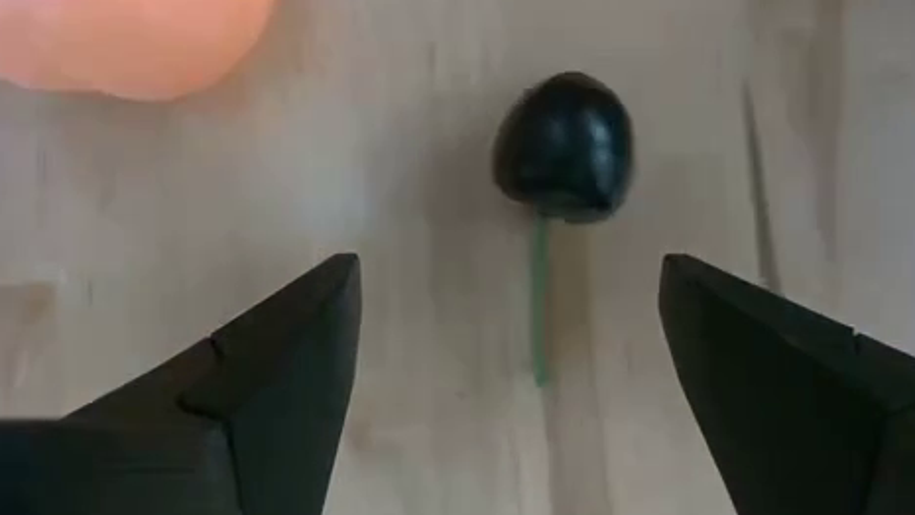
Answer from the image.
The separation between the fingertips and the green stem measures 0.5 inches.
